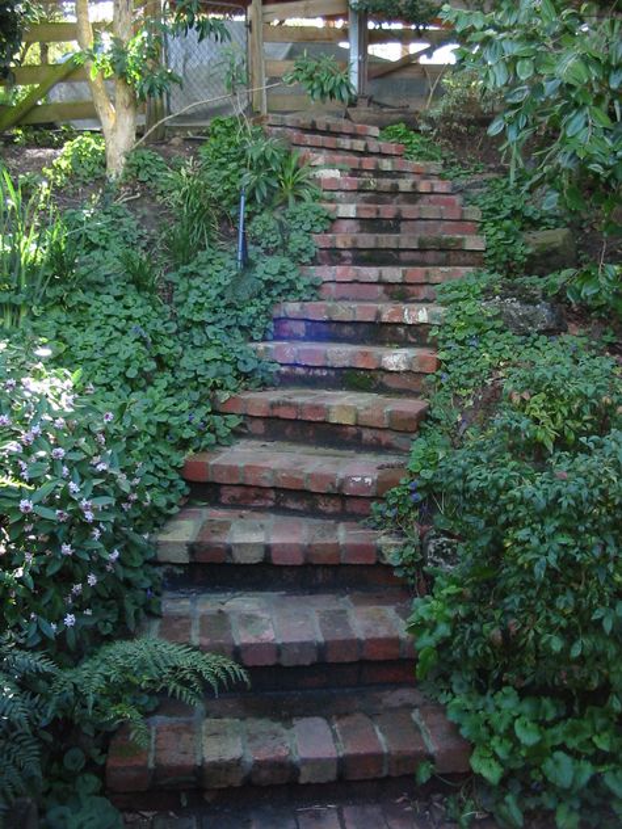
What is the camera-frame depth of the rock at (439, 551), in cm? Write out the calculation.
Edge pixels: (441, 533), (441, 570)
Physical size parallel to the image plane ≈ 13.2 cm
Size in pixels = 570 − 533 = 37 px
Focal length ≈ 780 px
Depth = focal length × physical size / size in pixels = 780 × 13.2 / 37 = 278.3 cm
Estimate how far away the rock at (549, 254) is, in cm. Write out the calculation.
Edge pixels: (526, 251), (576, 251)
Physical size parallel to the image plane ≈ 28.5 cm
Size in pixels = 576 − 526 = 50 px
Depth = focal length × physical size / size in pixels = 780 × 28.5 / 50 = 444.6 cm
